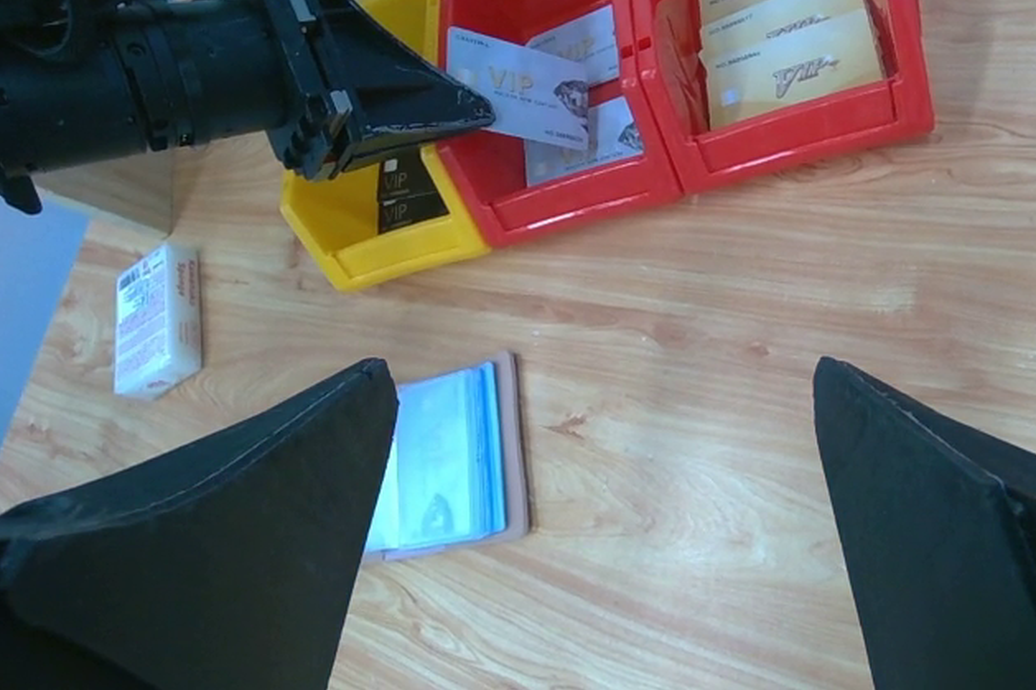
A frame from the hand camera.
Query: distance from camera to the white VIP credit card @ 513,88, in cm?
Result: Roughly 39.2 cm.
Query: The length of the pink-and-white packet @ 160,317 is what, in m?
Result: It measures roughly 0.118 m.
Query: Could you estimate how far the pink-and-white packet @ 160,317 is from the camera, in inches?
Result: I'd say 21.5 in.
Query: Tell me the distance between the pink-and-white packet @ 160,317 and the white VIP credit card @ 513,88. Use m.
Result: Around 0.358 m, point to point.
